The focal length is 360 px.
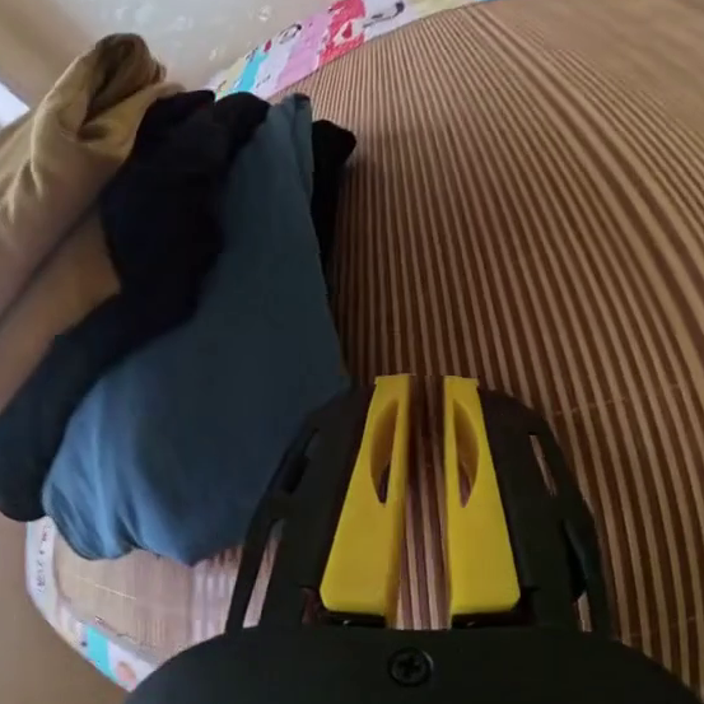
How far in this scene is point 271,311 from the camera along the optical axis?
0.679 feet

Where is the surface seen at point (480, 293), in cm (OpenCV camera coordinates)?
(8.1, -3.9, 21.9)

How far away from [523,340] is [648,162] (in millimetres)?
186

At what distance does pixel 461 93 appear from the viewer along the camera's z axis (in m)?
0.341

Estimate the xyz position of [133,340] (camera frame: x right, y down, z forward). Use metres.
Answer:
(-0.135, -0.010, 0.203)

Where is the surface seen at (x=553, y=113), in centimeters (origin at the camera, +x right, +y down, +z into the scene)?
(17.3, -23.0, 26.0)

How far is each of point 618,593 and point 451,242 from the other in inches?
9.54

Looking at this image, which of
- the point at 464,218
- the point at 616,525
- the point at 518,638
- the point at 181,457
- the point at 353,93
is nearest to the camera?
the point at 518,638

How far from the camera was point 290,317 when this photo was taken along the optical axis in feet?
0.678

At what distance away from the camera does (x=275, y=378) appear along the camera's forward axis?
0.636 ft

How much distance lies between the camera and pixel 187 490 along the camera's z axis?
180 millimetres

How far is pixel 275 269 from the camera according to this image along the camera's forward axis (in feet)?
0.717

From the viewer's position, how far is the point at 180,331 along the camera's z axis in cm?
20.3

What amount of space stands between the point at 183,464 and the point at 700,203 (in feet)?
1.199

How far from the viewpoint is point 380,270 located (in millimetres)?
276

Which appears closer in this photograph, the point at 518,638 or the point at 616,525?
the point at 518,638

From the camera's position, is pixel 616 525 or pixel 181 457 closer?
pixel 616 525

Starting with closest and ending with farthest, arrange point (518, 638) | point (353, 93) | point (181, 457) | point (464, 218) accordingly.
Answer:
point (518, 638) → point (181, 457) → point (464, 218) → point (353, 93)

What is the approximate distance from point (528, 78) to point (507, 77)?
0.028m

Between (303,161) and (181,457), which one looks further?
(303,161)

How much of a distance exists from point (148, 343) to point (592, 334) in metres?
0.258

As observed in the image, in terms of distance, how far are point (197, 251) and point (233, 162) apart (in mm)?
102

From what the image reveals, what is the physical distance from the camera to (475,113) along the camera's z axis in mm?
310
